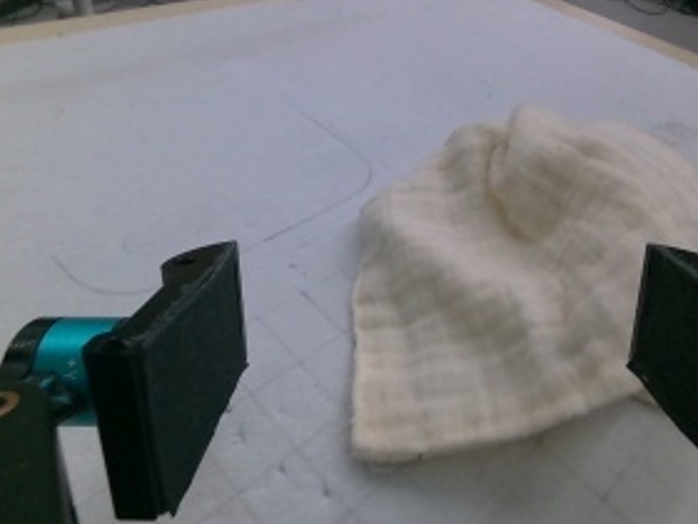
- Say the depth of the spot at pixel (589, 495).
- about 6.2 inches
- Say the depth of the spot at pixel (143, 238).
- about 8.7 inches
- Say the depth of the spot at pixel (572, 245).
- about 7.1 inches
